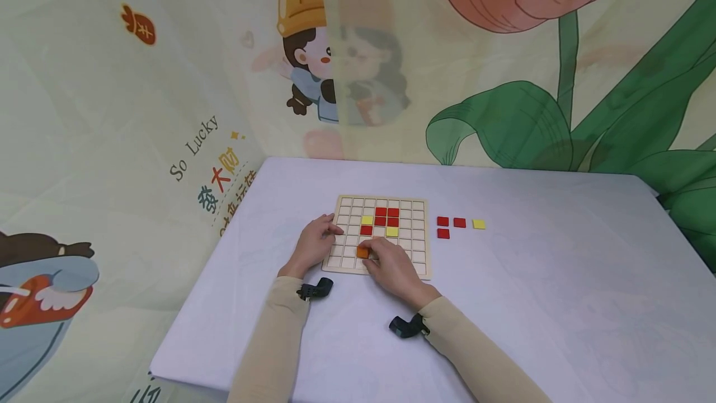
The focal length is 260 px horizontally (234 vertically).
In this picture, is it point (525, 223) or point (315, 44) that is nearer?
point (315, 44)

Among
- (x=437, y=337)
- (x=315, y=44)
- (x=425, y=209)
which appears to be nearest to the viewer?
(x=437, y=337)

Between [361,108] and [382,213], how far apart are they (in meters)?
0.271

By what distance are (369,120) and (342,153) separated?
0.151 metres

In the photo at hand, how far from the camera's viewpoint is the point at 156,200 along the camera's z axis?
0.454 metres

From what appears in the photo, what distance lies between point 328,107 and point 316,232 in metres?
0.322

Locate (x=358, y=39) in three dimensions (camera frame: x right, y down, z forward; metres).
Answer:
(-0.002, -0.320, 0.469)

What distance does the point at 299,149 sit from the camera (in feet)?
2.472

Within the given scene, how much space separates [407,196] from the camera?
65.4 centimetres

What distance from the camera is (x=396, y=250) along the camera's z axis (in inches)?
19.37

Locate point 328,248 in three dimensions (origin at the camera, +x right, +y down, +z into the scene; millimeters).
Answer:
(-63, 104, 531)

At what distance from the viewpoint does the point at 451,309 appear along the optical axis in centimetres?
41.8

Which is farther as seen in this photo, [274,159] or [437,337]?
[274,159]

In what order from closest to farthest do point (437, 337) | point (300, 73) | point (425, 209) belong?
point (437, 337) → point (300, 73) → point (425, 209)

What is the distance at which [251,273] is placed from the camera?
0.546 m

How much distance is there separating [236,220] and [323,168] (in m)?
0.274

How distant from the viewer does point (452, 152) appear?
686mm

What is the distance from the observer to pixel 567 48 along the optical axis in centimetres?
44.6

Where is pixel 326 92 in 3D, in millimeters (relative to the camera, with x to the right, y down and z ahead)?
(-73, -268, 579)

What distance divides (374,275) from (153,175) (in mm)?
433

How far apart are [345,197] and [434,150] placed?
0.270 meters

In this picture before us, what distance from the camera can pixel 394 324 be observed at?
45.0 cm
